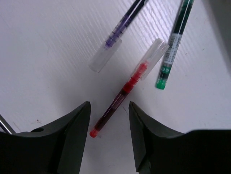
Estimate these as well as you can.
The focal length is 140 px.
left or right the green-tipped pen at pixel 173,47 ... right
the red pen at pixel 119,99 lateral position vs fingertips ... right 11 millimeters
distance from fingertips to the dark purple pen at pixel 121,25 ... 84 millimeters
